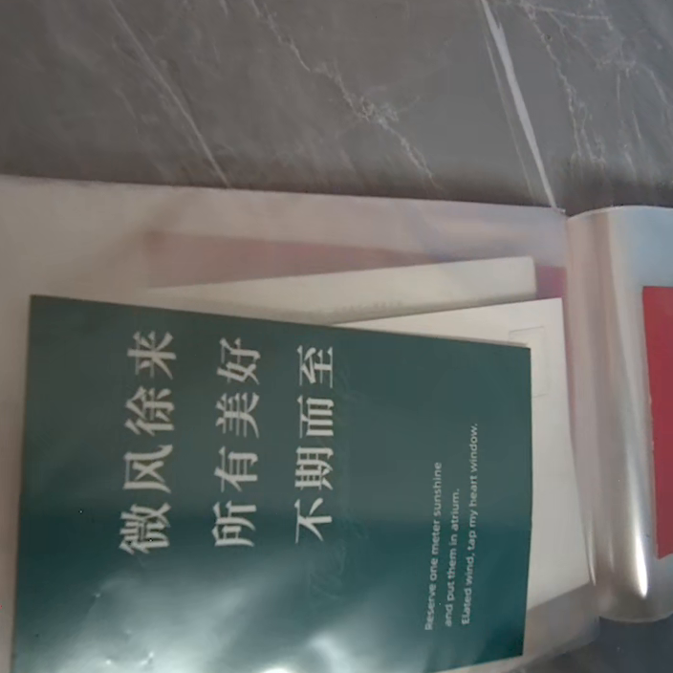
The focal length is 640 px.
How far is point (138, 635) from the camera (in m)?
0.146
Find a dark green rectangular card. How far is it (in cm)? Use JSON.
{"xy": [279, 482], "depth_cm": 16.3}
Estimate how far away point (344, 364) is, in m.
0.173
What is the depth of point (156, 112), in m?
0.164
